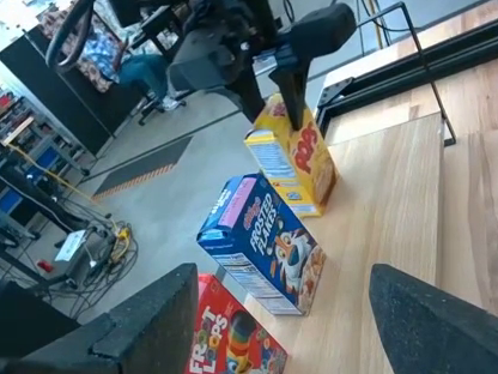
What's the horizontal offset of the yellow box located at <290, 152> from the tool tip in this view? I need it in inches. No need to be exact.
Estimate: 1 inch right.

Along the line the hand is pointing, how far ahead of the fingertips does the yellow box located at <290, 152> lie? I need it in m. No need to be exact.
0.30 metres along the approach axis.

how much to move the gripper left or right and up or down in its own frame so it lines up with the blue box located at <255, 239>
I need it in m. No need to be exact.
Move 0.01 metres to the left and 0.07 metres down.

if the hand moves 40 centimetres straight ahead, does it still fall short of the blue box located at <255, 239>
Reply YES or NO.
NO.

